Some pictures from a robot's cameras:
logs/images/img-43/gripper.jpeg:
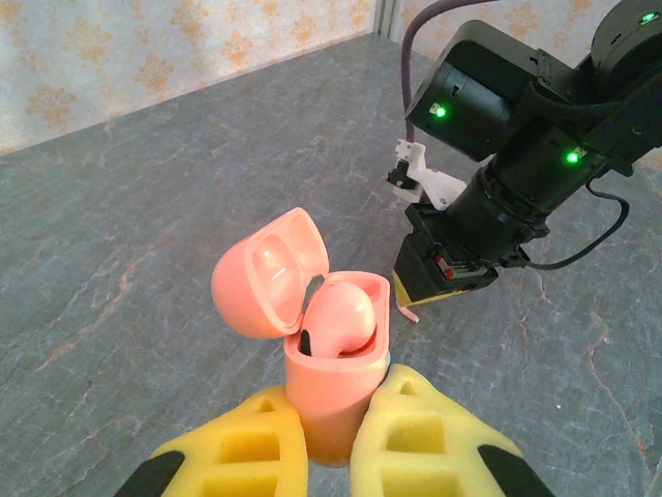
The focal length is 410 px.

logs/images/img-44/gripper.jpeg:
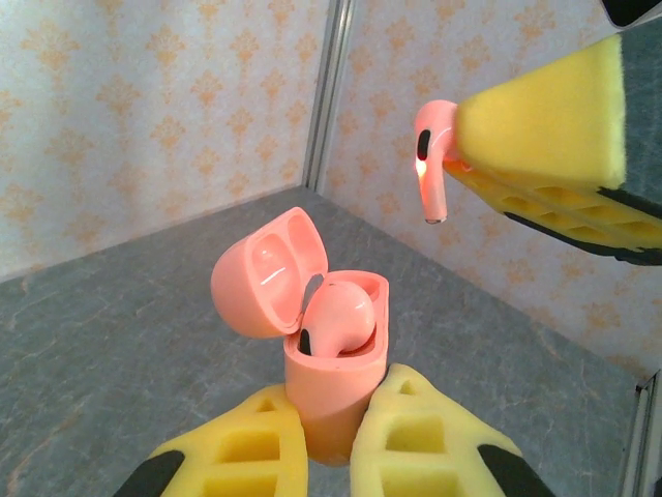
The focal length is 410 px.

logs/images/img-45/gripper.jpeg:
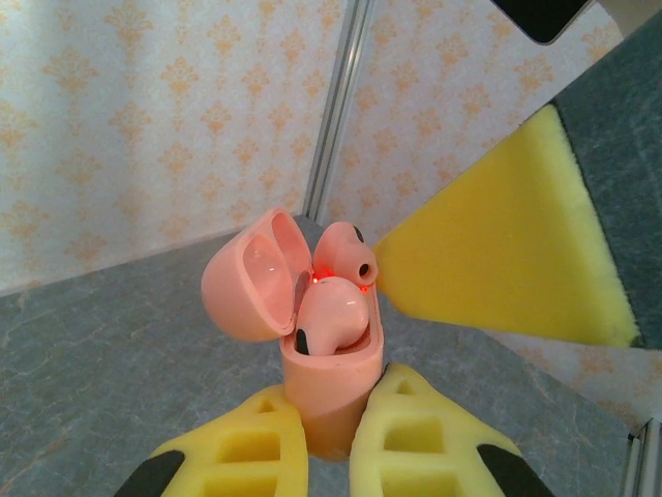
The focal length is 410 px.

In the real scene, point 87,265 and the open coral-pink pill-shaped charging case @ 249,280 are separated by 646mm, point to point.
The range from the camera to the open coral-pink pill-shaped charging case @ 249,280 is 74mm.
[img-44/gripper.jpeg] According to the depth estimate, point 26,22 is 439mm from the camera.
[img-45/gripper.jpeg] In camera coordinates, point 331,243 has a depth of 102mm.
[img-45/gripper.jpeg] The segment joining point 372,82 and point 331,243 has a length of 762mm.
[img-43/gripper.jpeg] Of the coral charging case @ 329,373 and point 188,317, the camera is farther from point 188,317.
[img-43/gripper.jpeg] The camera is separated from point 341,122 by 599mm.
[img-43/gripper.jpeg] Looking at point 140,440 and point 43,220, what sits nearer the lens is point 140,440.
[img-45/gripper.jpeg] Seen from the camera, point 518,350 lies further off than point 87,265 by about 115mm.
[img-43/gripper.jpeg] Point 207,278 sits 405mm from the camera.
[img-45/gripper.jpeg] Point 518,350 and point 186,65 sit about 724mm from each other.
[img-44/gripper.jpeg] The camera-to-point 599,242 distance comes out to 123mm.
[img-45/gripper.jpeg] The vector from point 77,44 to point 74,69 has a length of 29mm.
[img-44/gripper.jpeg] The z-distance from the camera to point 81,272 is 572mm.
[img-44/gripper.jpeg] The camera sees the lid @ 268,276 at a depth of 89mm.
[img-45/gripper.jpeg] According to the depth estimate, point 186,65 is 584mm from the camera.
